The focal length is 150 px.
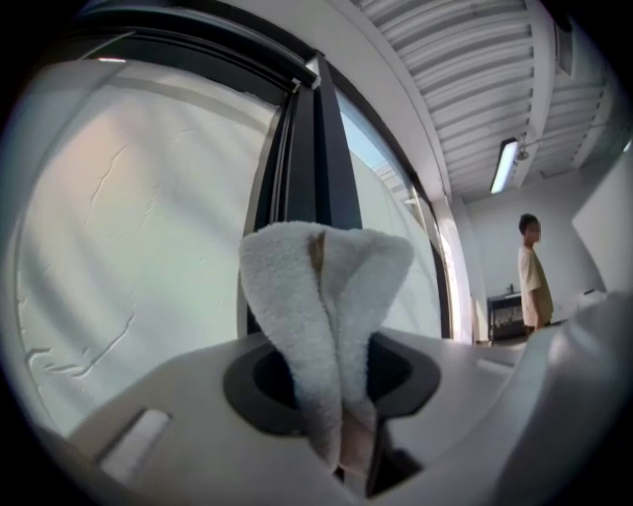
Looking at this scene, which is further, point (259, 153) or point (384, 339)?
point (259, 153)

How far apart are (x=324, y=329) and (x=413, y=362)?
1.87 inches

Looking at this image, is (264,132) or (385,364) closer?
(385,364)

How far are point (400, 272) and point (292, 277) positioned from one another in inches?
2.66

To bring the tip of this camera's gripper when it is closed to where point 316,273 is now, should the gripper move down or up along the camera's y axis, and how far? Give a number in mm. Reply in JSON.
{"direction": "up", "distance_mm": 41}

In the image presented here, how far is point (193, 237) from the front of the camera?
0.147 metres

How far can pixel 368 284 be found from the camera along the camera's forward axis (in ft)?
0.281

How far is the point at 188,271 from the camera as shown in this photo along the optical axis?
13.9 centimetres

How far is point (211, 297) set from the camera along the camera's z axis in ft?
0.500

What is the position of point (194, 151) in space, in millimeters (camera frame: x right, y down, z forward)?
(-175, -139, 147)

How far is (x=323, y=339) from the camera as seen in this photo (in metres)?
0.073

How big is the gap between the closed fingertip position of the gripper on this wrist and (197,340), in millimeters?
161

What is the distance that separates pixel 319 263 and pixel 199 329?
0.172 m

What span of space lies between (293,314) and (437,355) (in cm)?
7.8

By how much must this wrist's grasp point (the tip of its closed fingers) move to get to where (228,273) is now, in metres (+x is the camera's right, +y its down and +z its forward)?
(-0.125, -0.025, 0.063)

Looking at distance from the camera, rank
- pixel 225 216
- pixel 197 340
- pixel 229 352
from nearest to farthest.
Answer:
pixel 229 352
pixel 197 340
pixel 225 216

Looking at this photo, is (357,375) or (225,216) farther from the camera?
(225,216)

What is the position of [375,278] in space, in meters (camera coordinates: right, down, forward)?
(0.034, 0.017, 0.087)

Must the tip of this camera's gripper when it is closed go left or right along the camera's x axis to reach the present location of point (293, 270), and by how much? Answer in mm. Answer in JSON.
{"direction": "left", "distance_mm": 23}

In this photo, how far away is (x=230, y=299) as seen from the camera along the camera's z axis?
0.167 metres

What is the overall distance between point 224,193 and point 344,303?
208 millimetres

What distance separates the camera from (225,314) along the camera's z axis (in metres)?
0.160

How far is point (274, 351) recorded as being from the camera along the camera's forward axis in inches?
2.69

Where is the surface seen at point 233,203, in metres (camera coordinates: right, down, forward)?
(-0.122, -0.068, 0.188)

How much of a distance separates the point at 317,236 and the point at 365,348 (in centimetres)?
7.3

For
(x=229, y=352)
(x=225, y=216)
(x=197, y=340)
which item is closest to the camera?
(x=229, y=352)

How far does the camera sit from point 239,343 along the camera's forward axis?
0.228 ft
